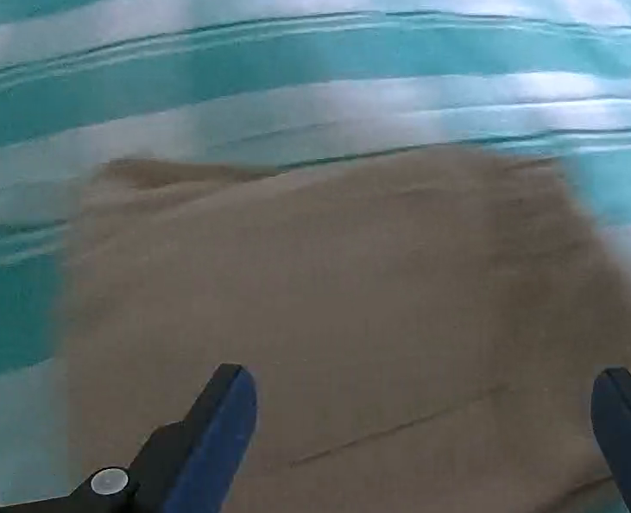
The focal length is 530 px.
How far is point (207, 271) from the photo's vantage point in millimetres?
257

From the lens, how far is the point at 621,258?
28.9cm

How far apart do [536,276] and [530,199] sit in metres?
0.06

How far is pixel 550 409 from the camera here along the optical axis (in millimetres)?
224

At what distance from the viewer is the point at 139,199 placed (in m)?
0.28

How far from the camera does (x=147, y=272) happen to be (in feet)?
0.84

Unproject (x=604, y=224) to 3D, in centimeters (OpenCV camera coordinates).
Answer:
(18.8, -2.0, 31.1)

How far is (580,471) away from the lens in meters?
0.20

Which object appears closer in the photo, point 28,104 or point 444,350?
point 444,350

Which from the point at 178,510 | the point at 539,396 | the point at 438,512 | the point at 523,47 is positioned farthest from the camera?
the point at 523,47

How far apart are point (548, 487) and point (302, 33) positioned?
377 mm

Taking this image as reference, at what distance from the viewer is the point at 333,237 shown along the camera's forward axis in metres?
0.27

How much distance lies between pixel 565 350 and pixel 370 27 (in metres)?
0.32

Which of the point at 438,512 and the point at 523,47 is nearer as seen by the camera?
the point at 438,512

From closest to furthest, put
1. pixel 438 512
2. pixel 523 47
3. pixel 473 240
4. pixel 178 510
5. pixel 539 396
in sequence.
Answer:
pixel 178 510
pixel 438 512
pixel 539 396
pixel 473 240
pixel 523 47

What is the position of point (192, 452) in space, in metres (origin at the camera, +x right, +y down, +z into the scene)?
(-0.023, 0.034, 0.089)

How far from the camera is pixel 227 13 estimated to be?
428 mm

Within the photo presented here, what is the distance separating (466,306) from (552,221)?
0.292 ft

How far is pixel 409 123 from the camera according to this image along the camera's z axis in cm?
36.5

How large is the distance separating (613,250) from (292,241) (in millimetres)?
195

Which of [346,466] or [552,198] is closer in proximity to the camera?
[346,466]

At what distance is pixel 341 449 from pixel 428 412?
4.3cm

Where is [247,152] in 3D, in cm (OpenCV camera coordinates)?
(-4.4, -6.5, 33.3)
